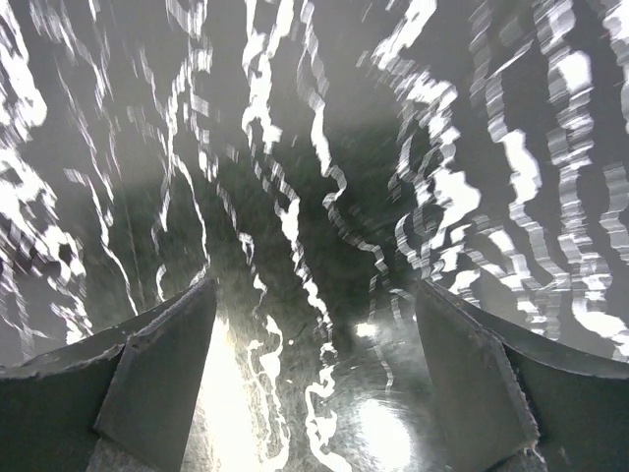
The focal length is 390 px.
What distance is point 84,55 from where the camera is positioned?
30.7cm

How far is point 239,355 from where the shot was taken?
11.44 inches

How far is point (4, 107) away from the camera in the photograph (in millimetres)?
309

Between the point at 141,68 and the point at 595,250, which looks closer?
the point at 595,250

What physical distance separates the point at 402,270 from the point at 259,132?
5.95 inches

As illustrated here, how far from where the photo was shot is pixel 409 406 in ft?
0.926

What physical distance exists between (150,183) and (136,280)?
3.01 inches

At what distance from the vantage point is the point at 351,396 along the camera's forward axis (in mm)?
285

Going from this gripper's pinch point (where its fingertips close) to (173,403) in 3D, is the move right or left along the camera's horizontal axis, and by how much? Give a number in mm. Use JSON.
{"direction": "left", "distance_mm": 39}

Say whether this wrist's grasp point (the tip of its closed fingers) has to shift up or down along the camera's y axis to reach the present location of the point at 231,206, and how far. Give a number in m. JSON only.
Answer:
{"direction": "up", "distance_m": 0.046}

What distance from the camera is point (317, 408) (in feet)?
0.938

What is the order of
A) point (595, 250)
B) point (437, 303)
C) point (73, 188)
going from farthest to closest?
point (73, 188) > point (595, 250) > point (437, 303)

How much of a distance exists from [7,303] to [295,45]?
0.305m

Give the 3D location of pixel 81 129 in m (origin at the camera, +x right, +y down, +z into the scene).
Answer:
(-0.190, -0.089, 0.304)

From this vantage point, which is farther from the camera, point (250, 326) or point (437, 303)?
point (250, 326)

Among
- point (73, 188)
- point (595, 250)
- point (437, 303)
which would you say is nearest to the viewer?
point (437, 303)

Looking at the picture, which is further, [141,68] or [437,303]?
[141,68]

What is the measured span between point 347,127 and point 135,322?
22.9 centimetres

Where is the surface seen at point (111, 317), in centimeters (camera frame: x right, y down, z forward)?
(-16.1, 6.0, 29.7)

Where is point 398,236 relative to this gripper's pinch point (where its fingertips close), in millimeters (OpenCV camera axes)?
(61, -22, 138)

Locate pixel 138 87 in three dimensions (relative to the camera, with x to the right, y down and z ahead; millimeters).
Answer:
(-143, -122, 303)

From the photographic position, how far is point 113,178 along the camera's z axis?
0.301 m

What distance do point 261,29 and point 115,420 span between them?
300 mm

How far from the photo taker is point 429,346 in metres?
0.132

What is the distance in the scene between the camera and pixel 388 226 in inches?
11.33

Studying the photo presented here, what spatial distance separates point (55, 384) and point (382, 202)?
0.823 ft

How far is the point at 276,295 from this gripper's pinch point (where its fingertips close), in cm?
14.6
